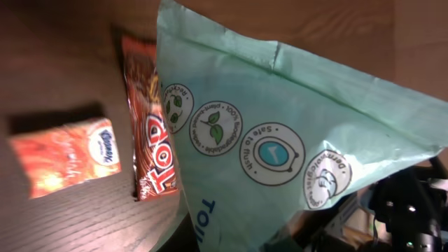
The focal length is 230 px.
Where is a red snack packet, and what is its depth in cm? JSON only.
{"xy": [152, 152], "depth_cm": 24.2}
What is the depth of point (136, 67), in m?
0.22
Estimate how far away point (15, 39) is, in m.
0.18
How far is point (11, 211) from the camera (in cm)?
19.4
